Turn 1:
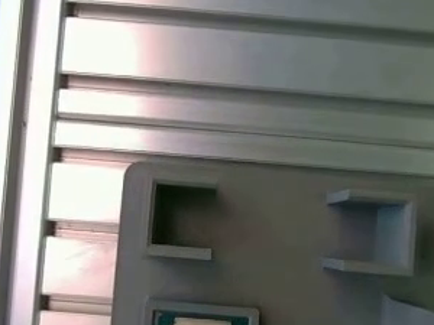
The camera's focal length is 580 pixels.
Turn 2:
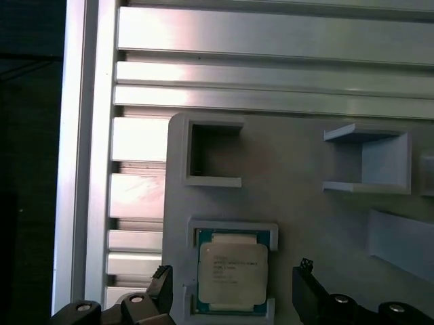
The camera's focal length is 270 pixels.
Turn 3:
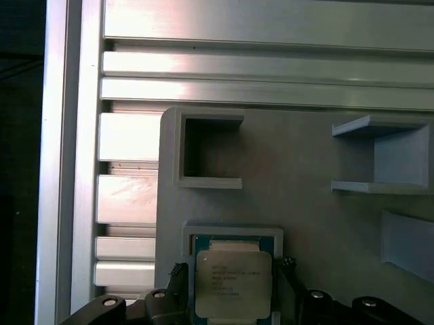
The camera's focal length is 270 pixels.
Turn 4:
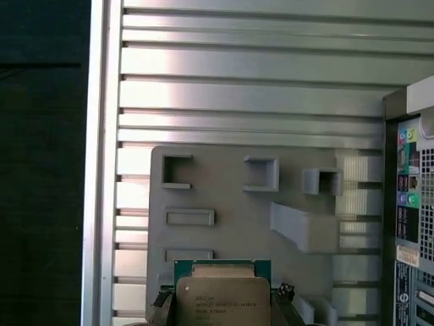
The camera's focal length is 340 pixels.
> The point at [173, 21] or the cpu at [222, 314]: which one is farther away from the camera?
The point at [173, 21].
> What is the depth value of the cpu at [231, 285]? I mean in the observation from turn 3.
Roughly 5.9 inches.
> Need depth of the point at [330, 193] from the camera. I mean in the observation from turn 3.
Roughly 6.6 inches.
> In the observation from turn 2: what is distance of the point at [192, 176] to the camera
Roughly 5.7 inches.
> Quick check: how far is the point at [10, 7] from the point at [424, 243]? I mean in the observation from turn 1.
Roughly 10.1 inches.
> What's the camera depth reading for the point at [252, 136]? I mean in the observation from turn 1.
Roughly 12.4 inches.
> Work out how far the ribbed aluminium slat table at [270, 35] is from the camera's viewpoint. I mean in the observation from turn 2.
Roughly 7.6 inches.
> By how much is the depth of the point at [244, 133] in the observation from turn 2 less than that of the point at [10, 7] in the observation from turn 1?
5.0 inches.
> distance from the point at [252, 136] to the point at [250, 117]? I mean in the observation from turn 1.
Roughly 0.4 inches.
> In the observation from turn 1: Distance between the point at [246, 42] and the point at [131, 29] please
Roughly 2.5 inches.
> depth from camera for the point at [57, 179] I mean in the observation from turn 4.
Roughly 46.7 inches.
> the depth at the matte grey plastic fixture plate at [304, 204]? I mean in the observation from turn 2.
Roughly 7.3 inches.
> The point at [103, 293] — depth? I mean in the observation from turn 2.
Roughly 7.4 inches.
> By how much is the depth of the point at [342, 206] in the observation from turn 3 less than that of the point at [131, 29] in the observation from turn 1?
5.9 inches.
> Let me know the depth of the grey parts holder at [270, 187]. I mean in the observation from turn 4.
Roughly 14.0 inches.
